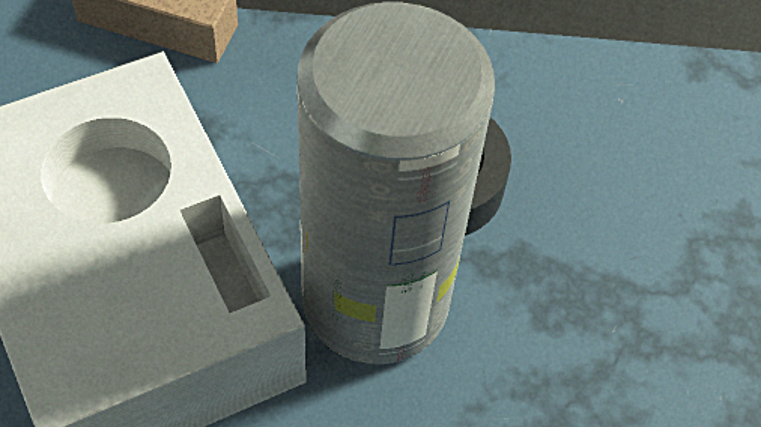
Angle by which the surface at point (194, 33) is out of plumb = 0°
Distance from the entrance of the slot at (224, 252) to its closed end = 2.6 centimetres
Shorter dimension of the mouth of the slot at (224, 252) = 1.4 centimetres
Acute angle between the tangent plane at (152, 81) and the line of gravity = 90°
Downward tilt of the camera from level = 58°
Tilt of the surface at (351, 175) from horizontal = 90°
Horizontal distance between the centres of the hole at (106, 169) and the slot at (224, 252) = 5.2 centimetres
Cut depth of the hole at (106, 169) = 1.8 centimetres
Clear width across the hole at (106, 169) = 4.3 centimetres
